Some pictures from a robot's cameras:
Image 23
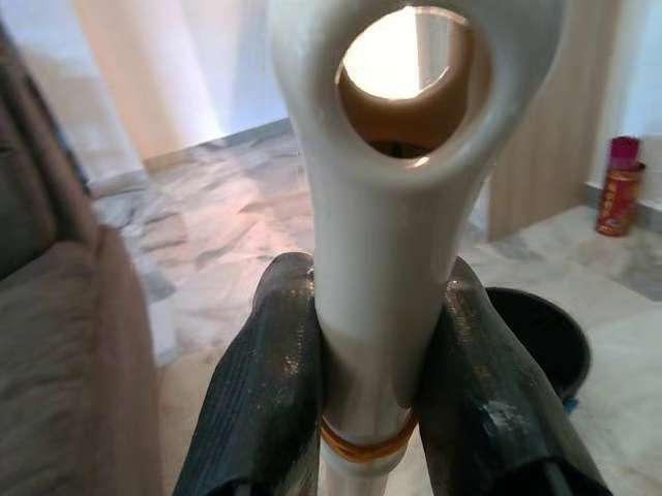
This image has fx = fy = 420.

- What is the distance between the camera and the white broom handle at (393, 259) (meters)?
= 0.057
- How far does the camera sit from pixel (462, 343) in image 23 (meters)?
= 0.064
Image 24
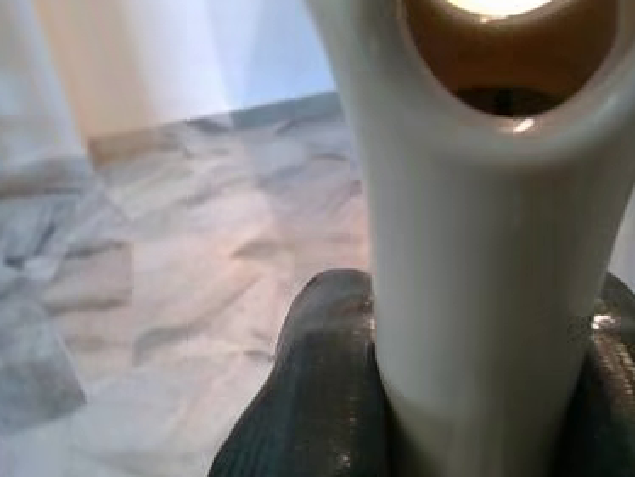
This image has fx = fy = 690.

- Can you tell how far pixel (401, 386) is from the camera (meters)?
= 0.066
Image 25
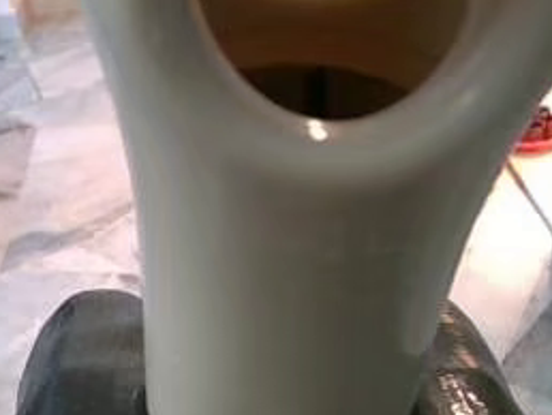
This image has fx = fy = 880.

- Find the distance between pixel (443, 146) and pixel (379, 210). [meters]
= 0.006
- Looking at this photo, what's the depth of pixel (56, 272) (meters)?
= 1.469
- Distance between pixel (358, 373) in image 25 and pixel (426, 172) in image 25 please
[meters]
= 0.015
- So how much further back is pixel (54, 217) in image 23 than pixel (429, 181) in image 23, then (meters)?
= 0.771
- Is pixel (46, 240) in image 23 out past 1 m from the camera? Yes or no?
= No
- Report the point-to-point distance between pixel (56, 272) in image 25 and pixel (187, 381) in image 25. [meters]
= 1.458
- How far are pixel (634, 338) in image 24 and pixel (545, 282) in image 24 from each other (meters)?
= 0.021
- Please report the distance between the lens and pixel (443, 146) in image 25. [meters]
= 0.064
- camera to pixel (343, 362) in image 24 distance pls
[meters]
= 0.070
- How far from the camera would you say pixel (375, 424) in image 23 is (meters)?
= 0.082
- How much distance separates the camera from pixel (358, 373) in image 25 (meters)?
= 0.061
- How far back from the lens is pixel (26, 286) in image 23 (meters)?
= 0.753
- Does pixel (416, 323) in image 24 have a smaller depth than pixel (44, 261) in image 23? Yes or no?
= Yes
